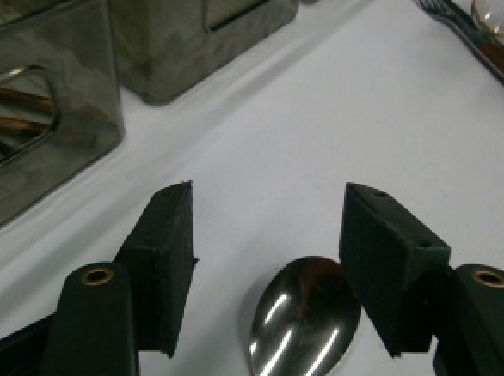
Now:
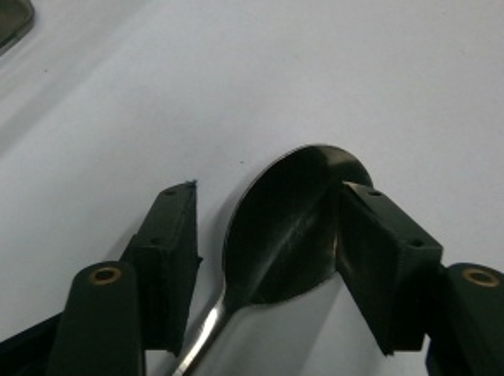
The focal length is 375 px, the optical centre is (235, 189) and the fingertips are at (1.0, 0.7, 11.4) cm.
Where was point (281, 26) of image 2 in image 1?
[308, 162]
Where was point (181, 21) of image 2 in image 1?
[232, 151]
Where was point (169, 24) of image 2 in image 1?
[223, 152]
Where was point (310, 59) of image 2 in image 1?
[328, 189]
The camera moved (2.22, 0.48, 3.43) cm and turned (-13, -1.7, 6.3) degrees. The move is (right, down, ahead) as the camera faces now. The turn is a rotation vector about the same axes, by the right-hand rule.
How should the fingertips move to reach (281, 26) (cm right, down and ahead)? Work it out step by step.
Match in image 1: (308, 162)
Lens distortion: small
With the camera's turn undone = (308, 162) rotated by (13, 1.7, -6.3) degrees = (315, 64)
Disparity in y = 64 − 26 = 38 px
Pixels from centre = 64 − 189 = -125 px
Depth = (focal length × move down − pixels from centre × move ahead) ÷ disparity = (375 × 0.48 − (-125) × 3.43) ÷ 38 = (180 − (-428.75)) ÷ 38 = 608.75 ÷ 38 = 16.0 cm
Right of the camera = (x − centre x) × depth ÷ focal length = (281 − 235) × 16.0 ÷ 375 = 2.0 cm
Down from the camera = (y − centre y) × depth ÷ focal length = (26 − 189) × 16.0 ÷ 375 = -7.0 cm
Offset = (right, down, depth) − fingertips = (2.0, -7.0, 16.0) − (1.0, 0.7, 11.4) = (1.0, -7.7, 4.6) cm
Between the fingers? no
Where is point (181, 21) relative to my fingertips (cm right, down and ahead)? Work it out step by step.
Match in image 1: (232, 151)
Lens distortion: small
With the camera's turn undone = (232, 151) rotated by (13, 1.7, -6.3) degrees = (234, 62)
Disparity in x = 234 − 181 = 53 px
Pixels from centre = 234 − 235 = -1 px
Depth = (focal length × move right − pixels from centre × move ahead) ÷ disparity = (375 × 2.22 − (-1) × 3.43) ÷ 53 = (832.5 − (-3.43)) ÷ 53 = 835.93 ÷ 53 = 15.8 cm
Right of the camera = (x − centre x) × depth ÷ focal length = (181 − 235) × 15.8 ÷ 375 = -2.3 cm
Down from the camera = (y − centre y) × depth ÷ focal length = (21 − 189) × 15.8 ÷ 375 = -7.1 cm
Offset = (right, down, depth) − fingertips = (-2.3, -7.1, 15.8) − (1.0, 0.7, 11.4) = (-3.3, -7.8, 4.4) cm
Between the fingers? no
